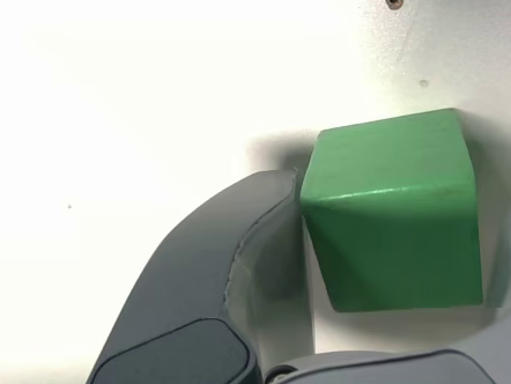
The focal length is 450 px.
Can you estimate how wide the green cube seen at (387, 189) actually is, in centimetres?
3.8
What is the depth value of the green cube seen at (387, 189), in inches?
3.9
